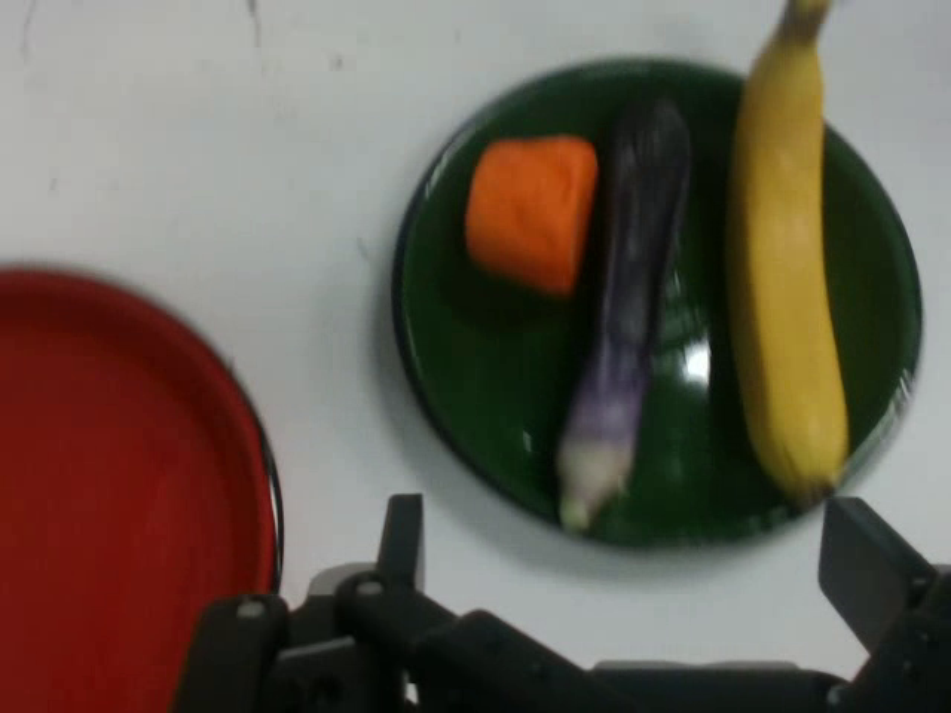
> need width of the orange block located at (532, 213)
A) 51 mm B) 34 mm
A
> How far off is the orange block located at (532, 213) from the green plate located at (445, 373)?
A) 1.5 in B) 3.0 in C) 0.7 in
B
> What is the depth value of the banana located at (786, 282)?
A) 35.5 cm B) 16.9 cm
A
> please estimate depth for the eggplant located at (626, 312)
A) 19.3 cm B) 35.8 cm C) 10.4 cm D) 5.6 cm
B
